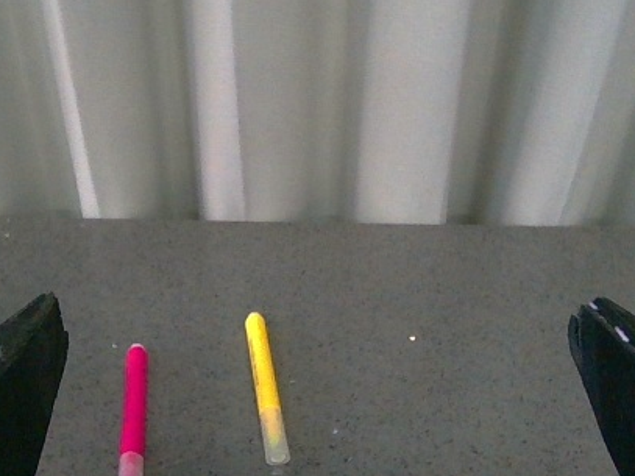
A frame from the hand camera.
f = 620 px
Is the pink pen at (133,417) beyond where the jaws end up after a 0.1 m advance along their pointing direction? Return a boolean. True
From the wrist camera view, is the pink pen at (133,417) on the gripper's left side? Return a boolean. True
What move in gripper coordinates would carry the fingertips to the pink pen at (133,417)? Left by 0.094 m, down by 0.284 m and forward by 0.207 m
